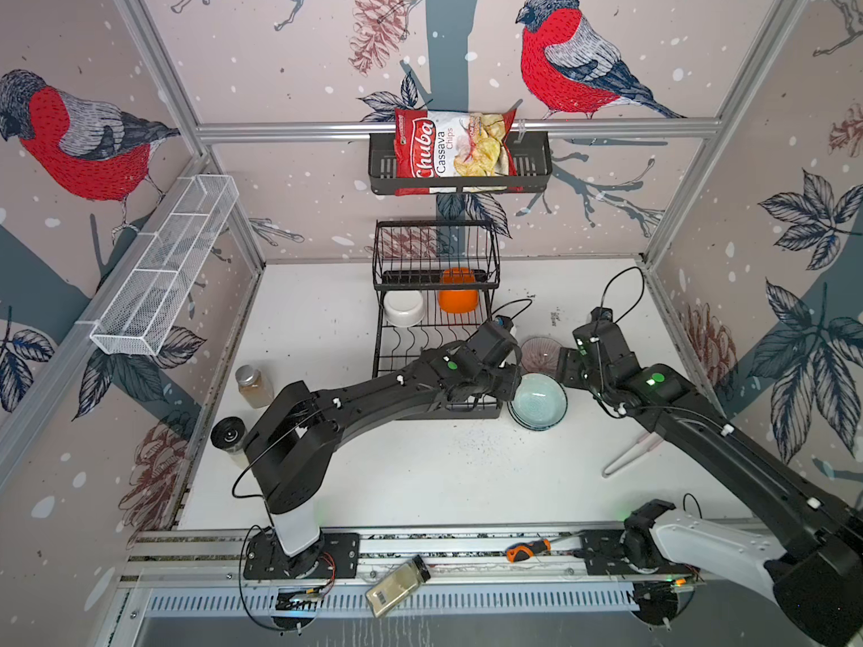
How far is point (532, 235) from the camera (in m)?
1.219
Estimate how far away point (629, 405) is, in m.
0.547
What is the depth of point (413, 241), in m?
1.212
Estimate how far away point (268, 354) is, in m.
1.035
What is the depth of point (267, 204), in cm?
112.5
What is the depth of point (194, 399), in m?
0.963
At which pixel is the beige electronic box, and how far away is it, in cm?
(385, 594), 67.6 cm
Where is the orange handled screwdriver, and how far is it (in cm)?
(523, 551), 73.4 cm
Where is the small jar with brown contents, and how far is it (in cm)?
(254, 387), 87.8 cm
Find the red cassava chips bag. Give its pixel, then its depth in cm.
(437, 152), 88.4 cm
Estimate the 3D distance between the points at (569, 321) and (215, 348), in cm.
93.8
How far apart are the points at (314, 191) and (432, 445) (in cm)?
71.0
